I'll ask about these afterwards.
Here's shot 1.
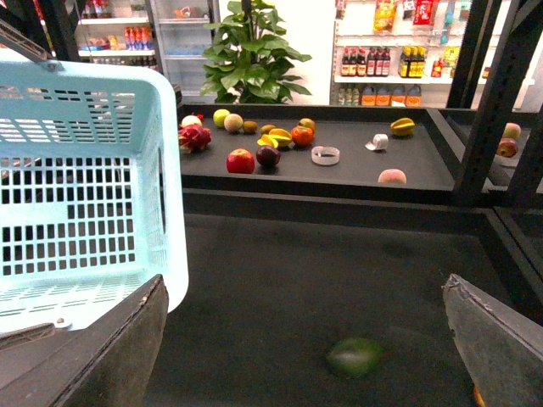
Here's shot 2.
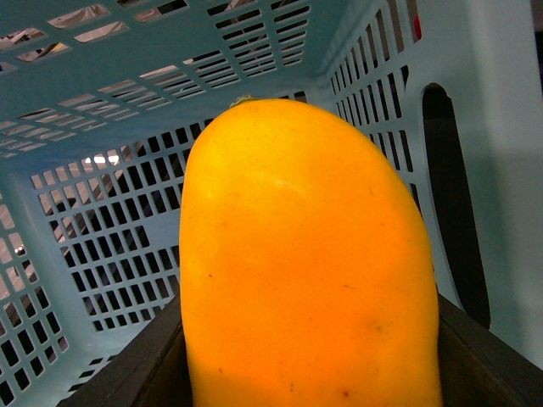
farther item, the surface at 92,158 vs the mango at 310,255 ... the surface at 92,158
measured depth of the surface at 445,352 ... 7.7 cm
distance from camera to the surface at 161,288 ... 33.8 cm
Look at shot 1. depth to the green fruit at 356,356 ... 51.2 cm
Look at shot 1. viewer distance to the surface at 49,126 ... 43.8 cm
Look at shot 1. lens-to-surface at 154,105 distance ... 41.4 cm
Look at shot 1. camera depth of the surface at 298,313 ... 63.8 cm
